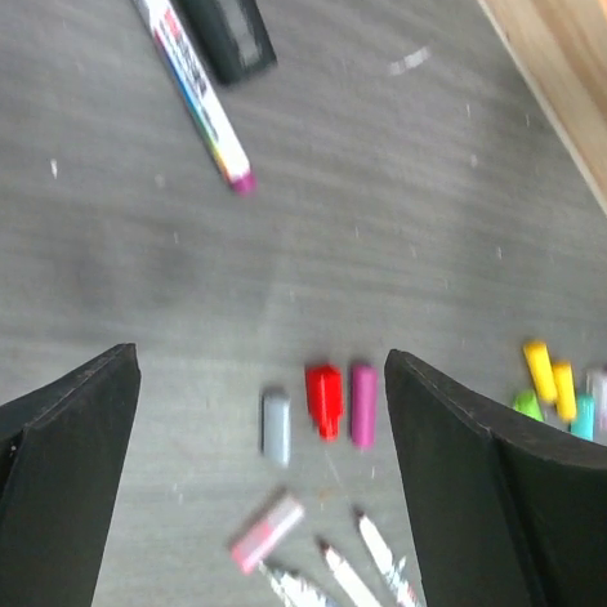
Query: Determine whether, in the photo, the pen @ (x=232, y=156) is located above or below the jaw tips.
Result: Above.
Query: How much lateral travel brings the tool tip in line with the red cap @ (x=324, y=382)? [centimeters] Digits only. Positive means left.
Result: -2.7
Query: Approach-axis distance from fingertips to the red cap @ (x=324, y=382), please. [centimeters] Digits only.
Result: 3.4
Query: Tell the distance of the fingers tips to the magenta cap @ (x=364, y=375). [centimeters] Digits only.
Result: 10.3
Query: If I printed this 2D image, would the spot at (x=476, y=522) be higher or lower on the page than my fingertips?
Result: Lower.
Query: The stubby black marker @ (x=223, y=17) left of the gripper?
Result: Yes.
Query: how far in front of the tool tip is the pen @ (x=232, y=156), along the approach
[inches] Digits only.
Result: 3.2
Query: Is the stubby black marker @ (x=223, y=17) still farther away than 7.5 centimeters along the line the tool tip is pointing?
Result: Yes.
